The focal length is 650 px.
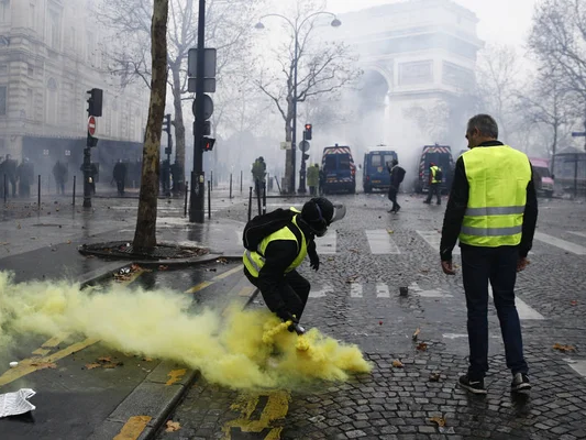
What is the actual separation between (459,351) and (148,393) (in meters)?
2.34

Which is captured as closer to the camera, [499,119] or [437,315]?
[437,315]

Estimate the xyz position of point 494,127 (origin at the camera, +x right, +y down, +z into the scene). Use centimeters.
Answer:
(124, -57, 400)

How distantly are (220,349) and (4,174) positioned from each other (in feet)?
68.1

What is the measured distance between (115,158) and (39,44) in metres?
9.09

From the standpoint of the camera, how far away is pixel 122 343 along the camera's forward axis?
15.0 feet

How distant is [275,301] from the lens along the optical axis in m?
4.02

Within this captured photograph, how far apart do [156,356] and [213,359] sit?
1.61ft

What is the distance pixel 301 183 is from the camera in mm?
33563

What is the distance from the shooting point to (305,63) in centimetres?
4456

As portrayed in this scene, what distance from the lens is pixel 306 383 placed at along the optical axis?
4047mm

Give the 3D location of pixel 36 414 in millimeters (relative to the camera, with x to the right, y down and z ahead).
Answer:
(-1335, 1011, 3376)

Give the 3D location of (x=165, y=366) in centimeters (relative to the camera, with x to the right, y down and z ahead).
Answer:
(-83, 96, 422)

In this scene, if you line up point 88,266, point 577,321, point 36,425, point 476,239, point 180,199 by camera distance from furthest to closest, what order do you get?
point 180,199, point 88,266, point 577,321, point 476,239, point 36,425

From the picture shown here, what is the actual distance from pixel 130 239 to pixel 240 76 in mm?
30881

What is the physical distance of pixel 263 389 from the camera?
12.9 feet

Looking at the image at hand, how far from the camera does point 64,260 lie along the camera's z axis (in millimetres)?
8427

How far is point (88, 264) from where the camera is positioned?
321 inches

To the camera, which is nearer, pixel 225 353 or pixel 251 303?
pixel 225 353

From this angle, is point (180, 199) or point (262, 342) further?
point (180, 199)

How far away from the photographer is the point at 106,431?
3169 mm

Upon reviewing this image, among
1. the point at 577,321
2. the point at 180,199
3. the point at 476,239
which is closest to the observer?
the point at 476,239

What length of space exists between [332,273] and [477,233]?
4629 mm
